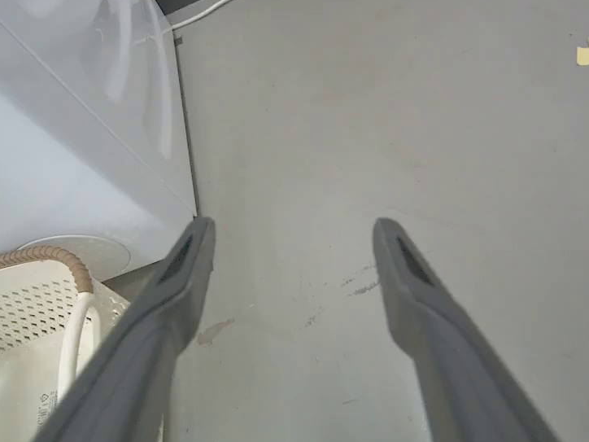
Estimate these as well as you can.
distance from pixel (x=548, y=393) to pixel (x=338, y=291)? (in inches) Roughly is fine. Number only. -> 8
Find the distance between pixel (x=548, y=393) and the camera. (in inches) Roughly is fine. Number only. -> 13
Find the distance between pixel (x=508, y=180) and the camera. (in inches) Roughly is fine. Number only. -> 17
